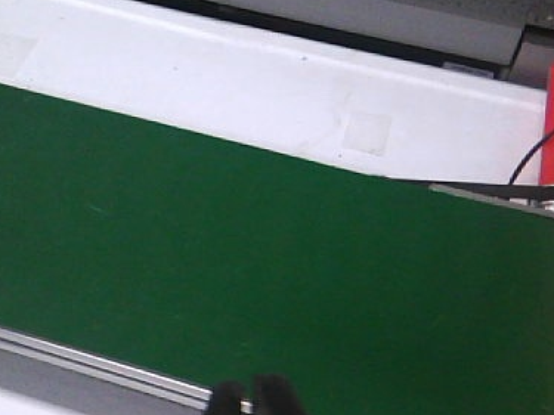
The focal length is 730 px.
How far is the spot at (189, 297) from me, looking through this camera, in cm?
about 34 cm
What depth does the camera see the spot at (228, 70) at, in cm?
about 56 cm
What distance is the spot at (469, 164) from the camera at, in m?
about 0.51 m
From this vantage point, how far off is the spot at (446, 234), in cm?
about 37 cm
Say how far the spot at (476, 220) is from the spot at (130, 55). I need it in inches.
about 12 in
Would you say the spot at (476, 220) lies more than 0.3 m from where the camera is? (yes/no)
yes
